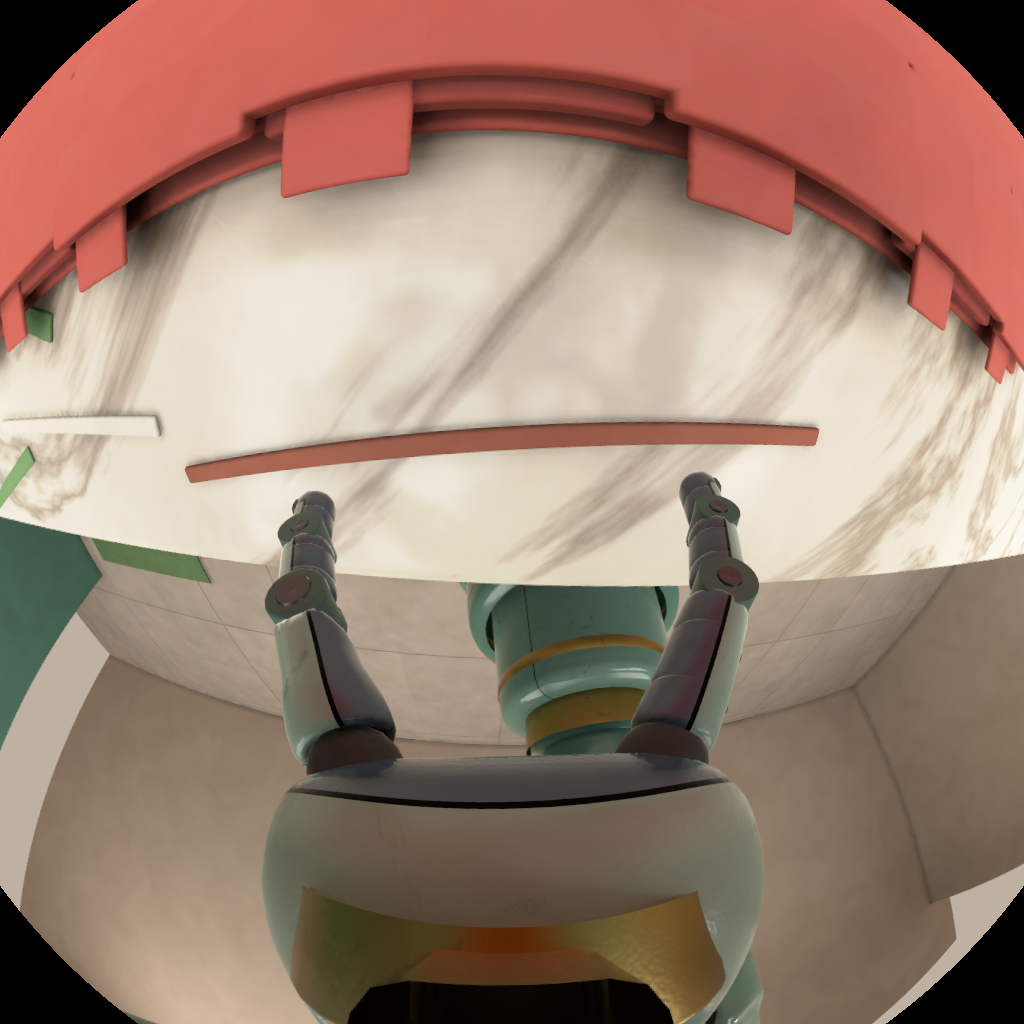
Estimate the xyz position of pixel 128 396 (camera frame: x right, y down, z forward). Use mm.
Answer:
(-164, -49, 99)

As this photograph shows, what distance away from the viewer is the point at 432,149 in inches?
2.68

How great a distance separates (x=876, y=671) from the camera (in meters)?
1.99

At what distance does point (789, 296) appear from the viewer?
0.09m

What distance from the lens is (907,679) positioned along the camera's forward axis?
5.344 feet

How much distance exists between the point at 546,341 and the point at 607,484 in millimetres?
54

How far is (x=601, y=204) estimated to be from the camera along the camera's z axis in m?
0.08

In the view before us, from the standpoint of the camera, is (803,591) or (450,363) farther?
(803,591)

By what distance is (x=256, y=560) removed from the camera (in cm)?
15.1

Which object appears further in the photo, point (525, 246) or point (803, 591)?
point (803, 591)

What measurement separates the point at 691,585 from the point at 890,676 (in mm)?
3790

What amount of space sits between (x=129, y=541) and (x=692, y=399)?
0.962 feet

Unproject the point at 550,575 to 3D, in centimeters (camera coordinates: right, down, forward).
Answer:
(1.6, 2.6, 15.6)

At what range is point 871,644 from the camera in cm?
178.6

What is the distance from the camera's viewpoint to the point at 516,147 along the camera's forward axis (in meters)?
0.07

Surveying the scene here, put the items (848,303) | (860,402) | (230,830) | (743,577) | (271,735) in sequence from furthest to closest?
(271,735), (230,830), (860,402), (848,303), (743,577)

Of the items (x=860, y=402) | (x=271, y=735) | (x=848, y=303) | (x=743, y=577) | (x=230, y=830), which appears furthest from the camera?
(x=271, y=735)

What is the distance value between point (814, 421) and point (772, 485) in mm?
32

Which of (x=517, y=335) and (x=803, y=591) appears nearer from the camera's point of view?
(x=517, y=335)

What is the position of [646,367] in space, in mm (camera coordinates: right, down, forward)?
(41, -44, 107)

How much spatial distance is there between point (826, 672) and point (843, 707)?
79.9cm

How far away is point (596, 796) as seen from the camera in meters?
0.03

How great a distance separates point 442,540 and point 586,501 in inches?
2.20
